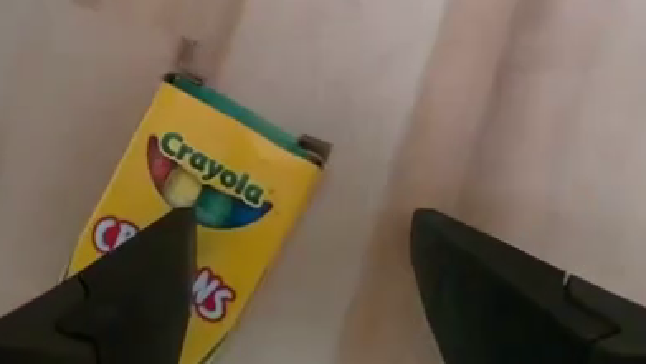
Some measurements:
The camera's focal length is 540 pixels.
* **the yellow crayon box at (207,196) lateral position vs fingertips:** Left 2.0 centimeters.
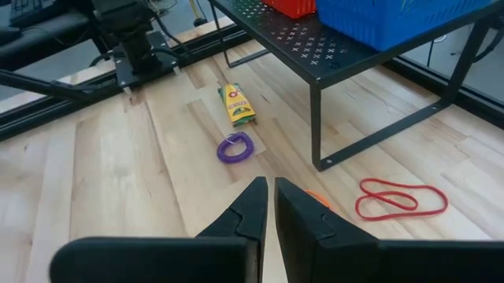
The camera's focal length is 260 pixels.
* **the crayon box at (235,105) lateral position vs fingertips:** Left 3.3 centimeters.
